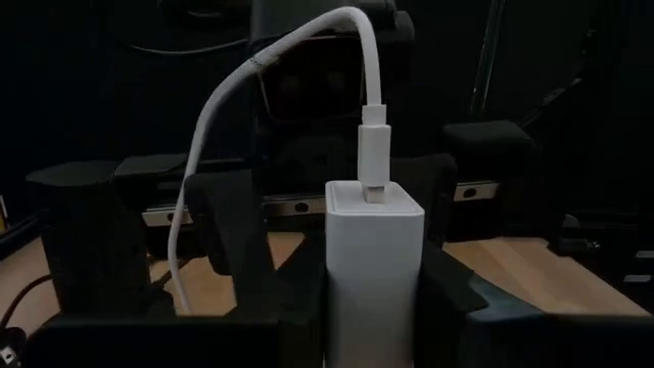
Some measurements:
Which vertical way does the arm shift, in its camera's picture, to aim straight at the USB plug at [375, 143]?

up

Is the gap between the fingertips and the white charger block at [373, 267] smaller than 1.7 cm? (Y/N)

N

